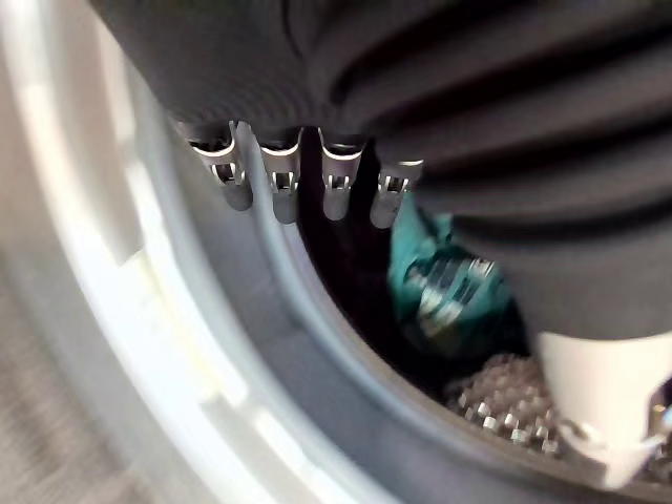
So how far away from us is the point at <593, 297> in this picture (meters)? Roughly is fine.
0.07 m
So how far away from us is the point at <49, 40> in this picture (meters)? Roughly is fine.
0.10 m
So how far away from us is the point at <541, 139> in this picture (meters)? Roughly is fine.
0.07 m
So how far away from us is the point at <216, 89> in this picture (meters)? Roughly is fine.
0.07 m
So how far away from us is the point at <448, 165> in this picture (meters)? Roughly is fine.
0.07 m
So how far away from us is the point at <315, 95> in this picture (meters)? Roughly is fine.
0.07 m
